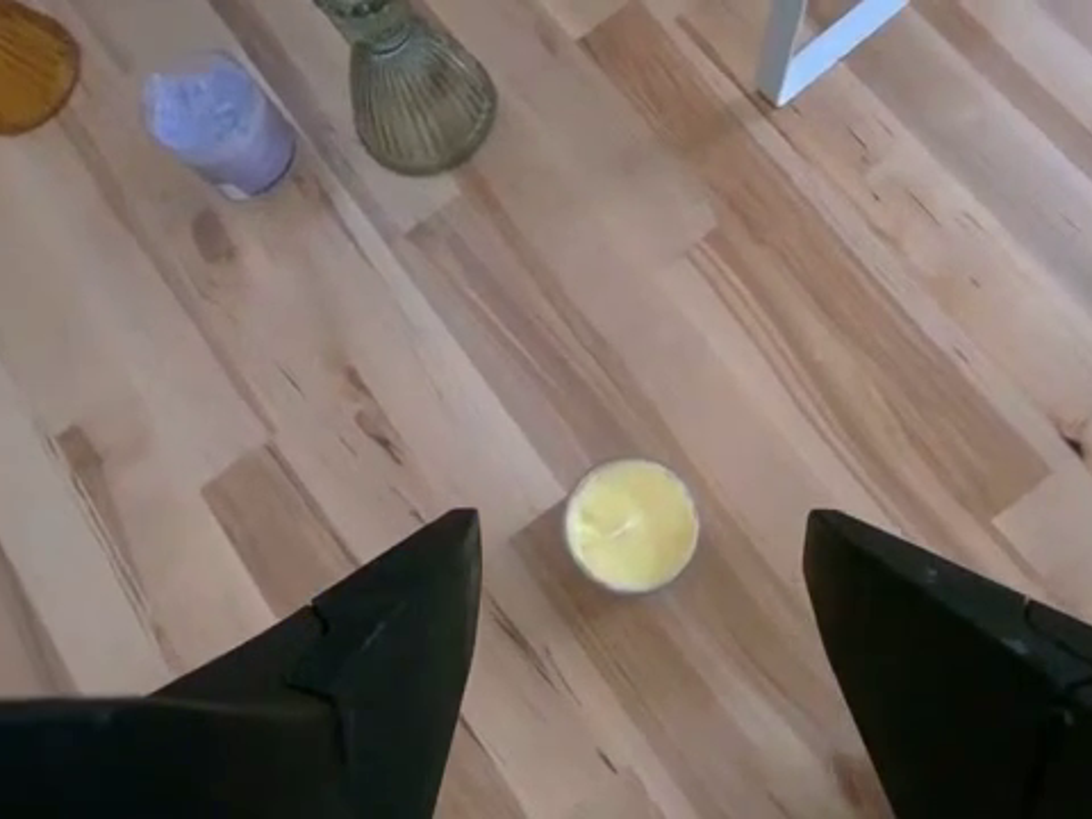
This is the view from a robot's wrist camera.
### With respect to the picture, does the white stand seen at x=817, y=55 head down or up to reach the yellow candle?
Down.

### If the robot picked up the yellow candle, would it need to carry it left or right to reach the white stand seen at x=817, y=55?
Right.

### Quick one: the yellow candle narrower than 3 cm? True or false?
False.

